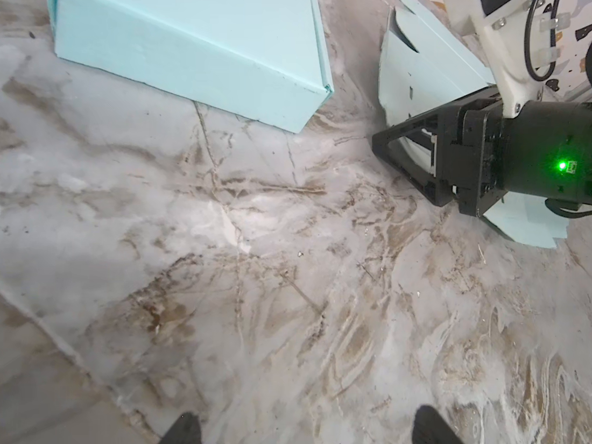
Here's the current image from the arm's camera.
Input: how to center the jaws on the box seen at <175, 8>? left or right, up or down, how much
Use a full sentence.
Output: The sideways and vertical offset from the gripper's axis to the box seen at <175, 8> is 6.6 cm left and 9.8 cm up.
Input: What advance is still needed to bring the fingertips level with the box seen at <175, 8>? Use a full sentence.
Output: The fingertips would come level with the box seen at <175, 8> after a forward move of 15.7 cm.
